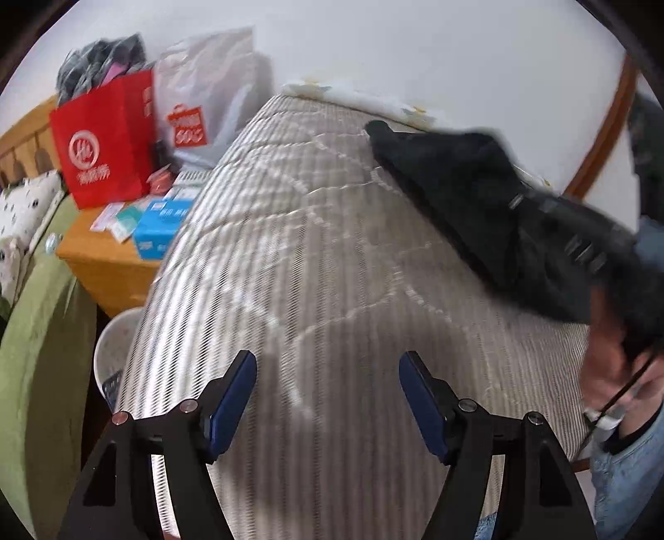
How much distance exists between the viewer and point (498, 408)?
0.454 ft

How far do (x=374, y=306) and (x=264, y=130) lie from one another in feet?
0.943

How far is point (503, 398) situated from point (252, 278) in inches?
7.93

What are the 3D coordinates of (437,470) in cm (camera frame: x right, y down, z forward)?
(6.4, 10.6, 10.9)

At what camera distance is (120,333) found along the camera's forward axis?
40.2cm

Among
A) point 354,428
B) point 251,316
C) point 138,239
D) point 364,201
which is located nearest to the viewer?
point 354,428

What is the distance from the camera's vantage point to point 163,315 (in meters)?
0.128

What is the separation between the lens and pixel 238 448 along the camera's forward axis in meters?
0.100

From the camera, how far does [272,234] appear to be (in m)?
0.184

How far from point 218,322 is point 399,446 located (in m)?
0.124

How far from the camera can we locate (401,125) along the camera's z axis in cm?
45.3

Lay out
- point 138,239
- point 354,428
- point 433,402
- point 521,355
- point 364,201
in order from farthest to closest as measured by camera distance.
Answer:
1. point 138,239
2. point 364,201
3. point 521,355
4. point 354,428
5. point 433,402

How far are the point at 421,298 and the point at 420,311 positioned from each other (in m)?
0.012

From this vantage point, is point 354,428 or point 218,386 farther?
point 354,428

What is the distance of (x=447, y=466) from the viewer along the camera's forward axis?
11.1 centimetres

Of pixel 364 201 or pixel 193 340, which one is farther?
pixel 364 201

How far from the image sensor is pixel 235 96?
37.2cm

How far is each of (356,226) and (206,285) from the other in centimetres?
12.9

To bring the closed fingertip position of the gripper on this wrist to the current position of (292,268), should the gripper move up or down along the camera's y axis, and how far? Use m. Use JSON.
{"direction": "up", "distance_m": 0.047}

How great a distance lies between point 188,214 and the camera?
7.12 inches

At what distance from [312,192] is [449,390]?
202 mm

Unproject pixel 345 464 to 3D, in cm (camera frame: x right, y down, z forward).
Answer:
(0.9, 9.0, 10.6)

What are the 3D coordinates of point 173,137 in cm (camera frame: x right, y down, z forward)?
(-31.5, -30.4, 38.3)

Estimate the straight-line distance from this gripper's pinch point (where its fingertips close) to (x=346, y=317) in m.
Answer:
0.033

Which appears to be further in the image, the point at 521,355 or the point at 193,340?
the point at 521,355

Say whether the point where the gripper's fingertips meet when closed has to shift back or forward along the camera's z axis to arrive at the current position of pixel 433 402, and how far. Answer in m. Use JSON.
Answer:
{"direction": "back", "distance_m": 0.055}

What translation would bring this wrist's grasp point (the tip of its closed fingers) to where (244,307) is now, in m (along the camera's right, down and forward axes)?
(-0.049, -0.023, 0.015)
